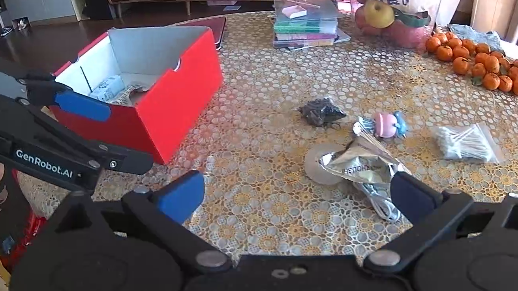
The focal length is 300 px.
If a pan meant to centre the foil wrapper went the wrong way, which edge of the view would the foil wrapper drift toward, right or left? right
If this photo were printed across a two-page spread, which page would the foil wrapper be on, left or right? right
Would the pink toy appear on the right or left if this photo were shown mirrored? left
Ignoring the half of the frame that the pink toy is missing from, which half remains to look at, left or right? right
